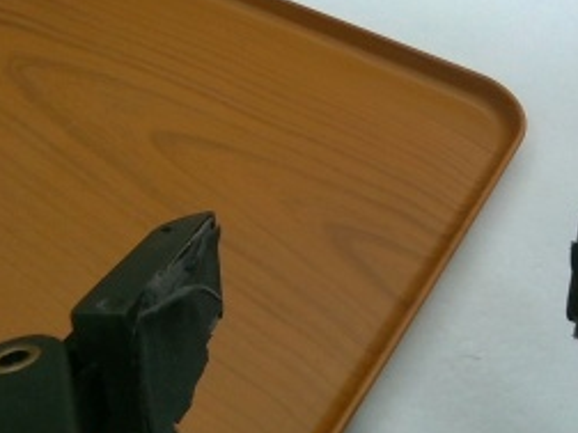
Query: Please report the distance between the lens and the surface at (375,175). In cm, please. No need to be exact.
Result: 23
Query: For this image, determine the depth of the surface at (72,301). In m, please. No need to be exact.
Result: 0.20
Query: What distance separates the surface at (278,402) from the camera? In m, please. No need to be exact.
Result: 0.17
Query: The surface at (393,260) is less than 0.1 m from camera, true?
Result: No
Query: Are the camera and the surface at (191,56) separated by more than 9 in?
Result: Yes
